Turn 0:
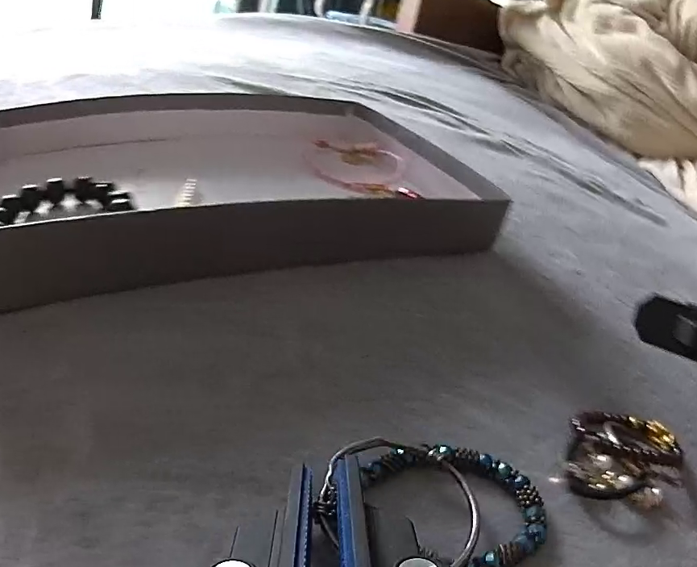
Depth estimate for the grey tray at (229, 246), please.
0.204 meters
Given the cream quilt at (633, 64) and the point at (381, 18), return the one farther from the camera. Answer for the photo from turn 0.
The point at (381, 18)
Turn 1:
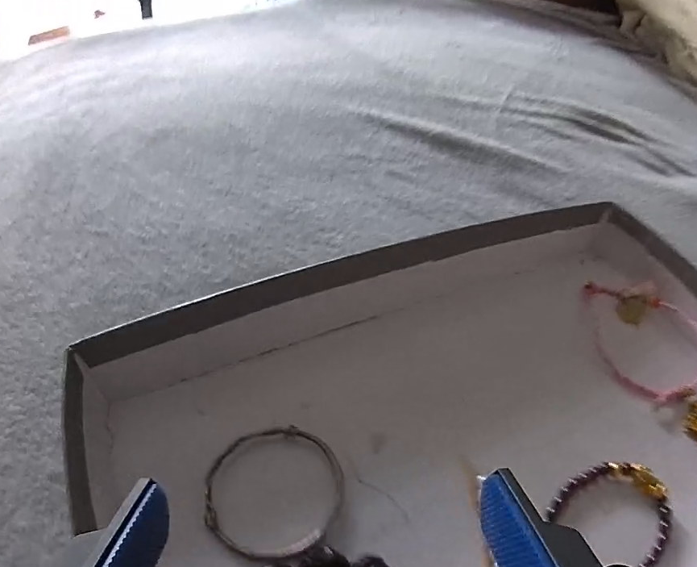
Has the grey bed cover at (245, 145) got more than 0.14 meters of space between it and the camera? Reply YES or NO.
YES
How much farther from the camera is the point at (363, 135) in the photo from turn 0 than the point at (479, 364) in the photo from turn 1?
0.199 meters
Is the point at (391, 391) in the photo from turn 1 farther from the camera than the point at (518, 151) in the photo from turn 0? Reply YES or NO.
NO
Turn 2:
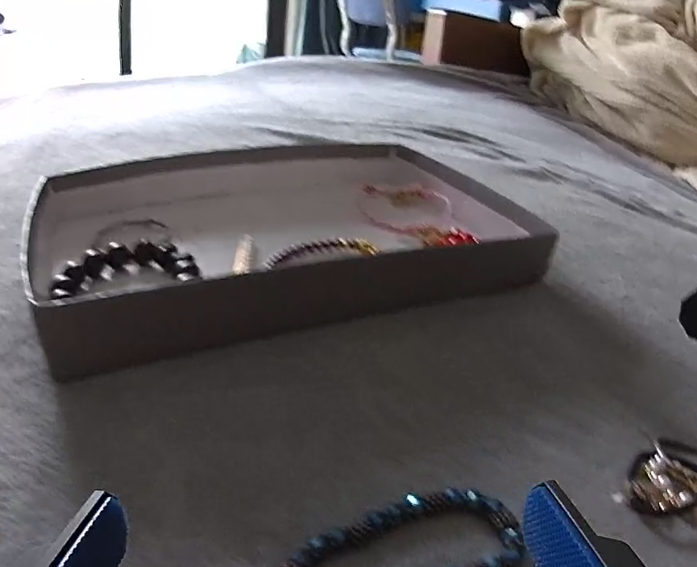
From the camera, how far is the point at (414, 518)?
0.140 meters
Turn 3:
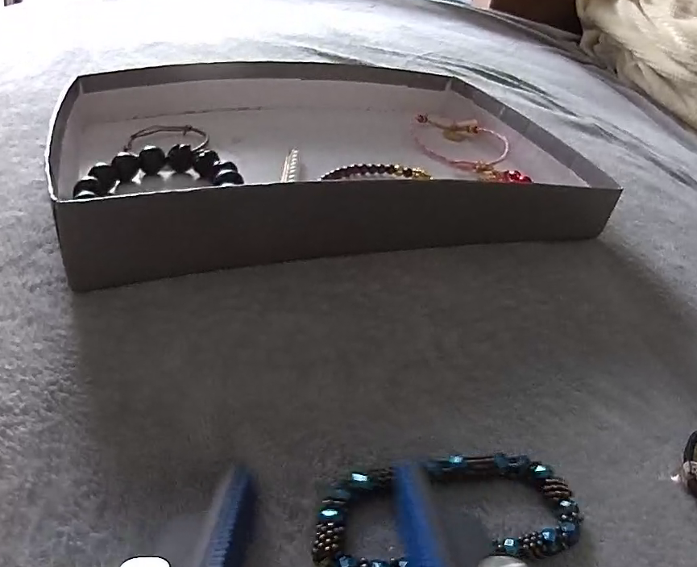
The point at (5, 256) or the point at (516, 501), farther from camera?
The point at (5, 256)
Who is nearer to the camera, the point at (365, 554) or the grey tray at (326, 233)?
The point at (365, 554)
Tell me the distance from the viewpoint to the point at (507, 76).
0.619 meters
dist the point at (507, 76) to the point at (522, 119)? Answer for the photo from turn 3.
0.341 meters
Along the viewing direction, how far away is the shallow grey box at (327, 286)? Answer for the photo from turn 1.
0.202 meters
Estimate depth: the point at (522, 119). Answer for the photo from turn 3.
0.335 meters
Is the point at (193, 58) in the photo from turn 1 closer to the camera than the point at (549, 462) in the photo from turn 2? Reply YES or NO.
NO
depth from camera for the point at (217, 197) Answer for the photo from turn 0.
0.279 meters
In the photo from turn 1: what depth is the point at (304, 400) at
0.188 meters
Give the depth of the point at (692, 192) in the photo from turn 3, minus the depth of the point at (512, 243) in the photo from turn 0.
0.132 meters
